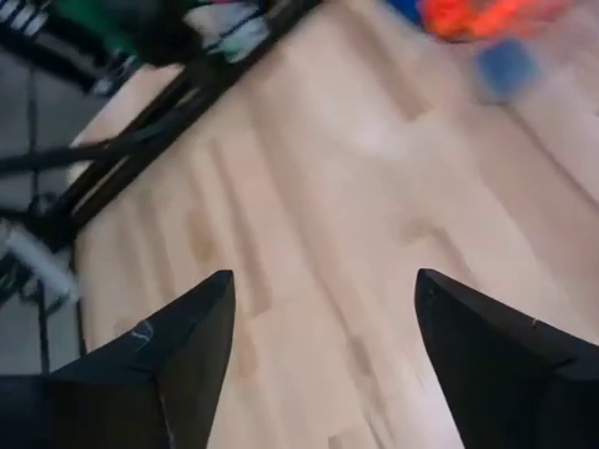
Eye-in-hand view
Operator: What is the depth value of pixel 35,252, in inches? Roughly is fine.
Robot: 23 in.
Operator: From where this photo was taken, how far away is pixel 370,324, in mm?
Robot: 352 mm.
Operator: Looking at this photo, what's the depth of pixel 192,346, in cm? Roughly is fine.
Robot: 7 cm.
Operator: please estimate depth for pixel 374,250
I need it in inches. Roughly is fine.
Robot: 14 in.
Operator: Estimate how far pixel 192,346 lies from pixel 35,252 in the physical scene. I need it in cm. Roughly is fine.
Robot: 64 cm.
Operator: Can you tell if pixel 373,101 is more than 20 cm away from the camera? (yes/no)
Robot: Yes.
